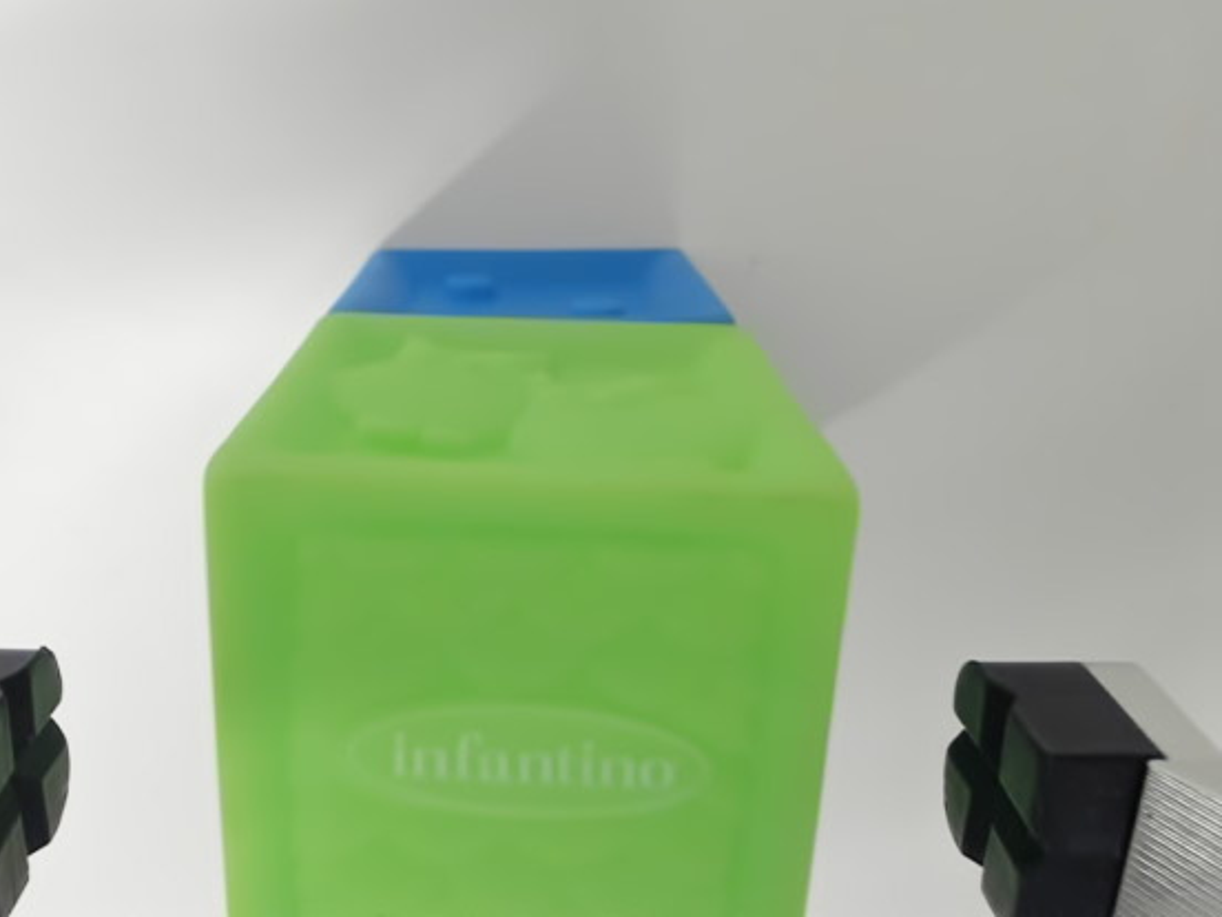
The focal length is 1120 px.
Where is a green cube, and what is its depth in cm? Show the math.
Location: (530, 557)
Edges: (213, 615), (842, 615)
Span in pixels = 842 - 213 = 629 px
True span ≈ 5.3 cm
Depth = focal length × true span / span in pixels = 1120 × 5.3 / 629 = 9.4 cm
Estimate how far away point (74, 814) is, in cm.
22.3
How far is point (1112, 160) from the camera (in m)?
0.185
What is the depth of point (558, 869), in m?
0.102
